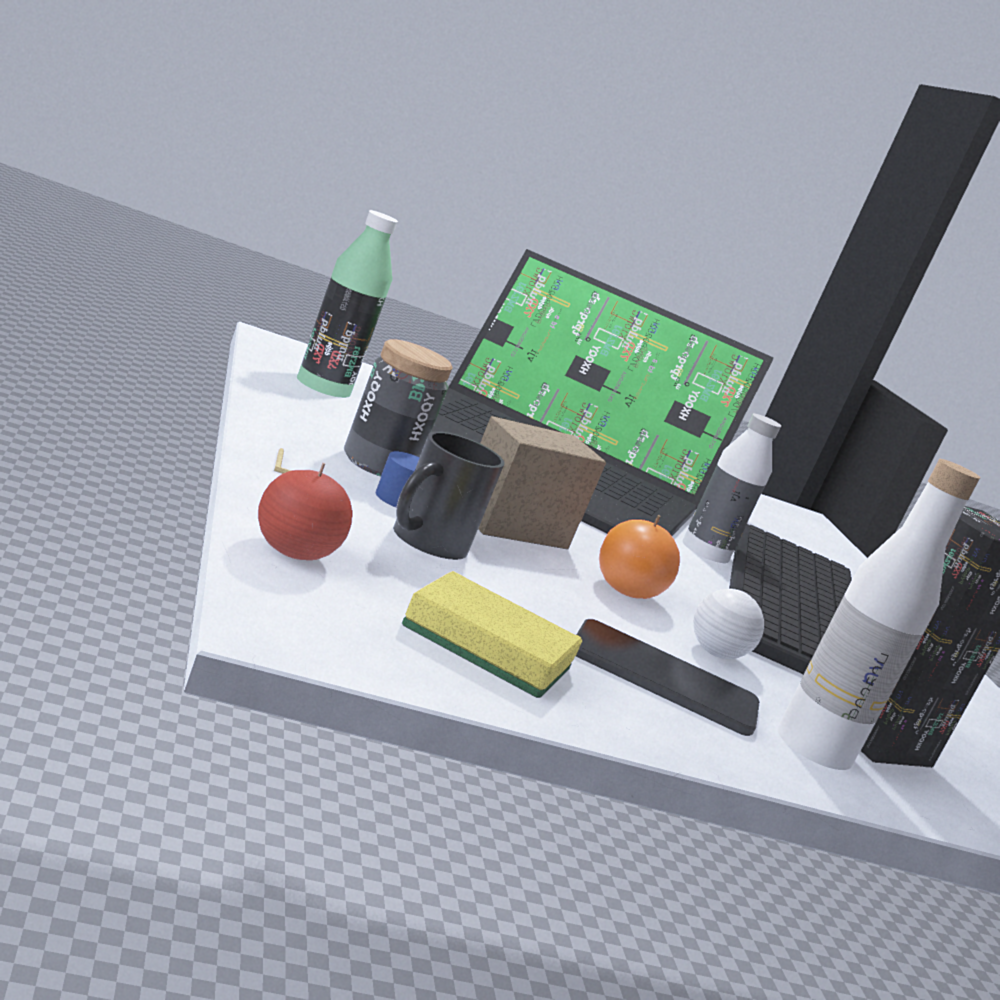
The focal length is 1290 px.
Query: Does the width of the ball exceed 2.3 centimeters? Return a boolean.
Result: True
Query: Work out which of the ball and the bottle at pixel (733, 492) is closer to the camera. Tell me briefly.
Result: The ball.
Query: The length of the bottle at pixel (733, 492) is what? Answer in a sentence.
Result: It's about 15.3 centimeters long.
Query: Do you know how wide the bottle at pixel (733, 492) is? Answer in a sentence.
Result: My estimate is 5.0 centimeters.
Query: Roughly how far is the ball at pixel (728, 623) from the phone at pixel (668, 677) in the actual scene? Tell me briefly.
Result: Straight line: 9.6 centimeters.
